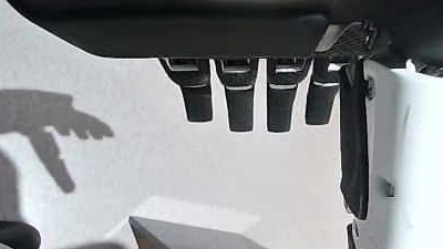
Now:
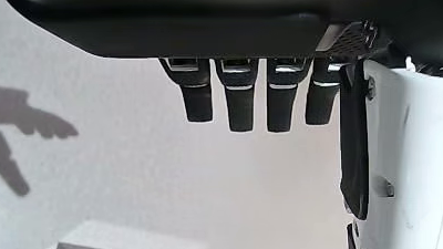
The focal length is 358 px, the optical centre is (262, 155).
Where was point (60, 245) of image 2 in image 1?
[131, 218]
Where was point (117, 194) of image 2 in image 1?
[176, 171]
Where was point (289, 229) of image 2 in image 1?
[338, 199]
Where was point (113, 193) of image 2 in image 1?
[172, 170]
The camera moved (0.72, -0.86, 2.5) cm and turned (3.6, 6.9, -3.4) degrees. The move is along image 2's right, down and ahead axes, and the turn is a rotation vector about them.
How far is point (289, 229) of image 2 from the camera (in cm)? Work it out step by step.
Match in image 1: (338, 199)
Lens distortion: small
With the camera's turn undone = (338, 199) rotated by (-3.6, -6.9, 3.4) degrees = (291, 224)
Shift in y = 224 - 229 = -5 px, too small to triangulate
Estimated depth ≈ 104.0 cm
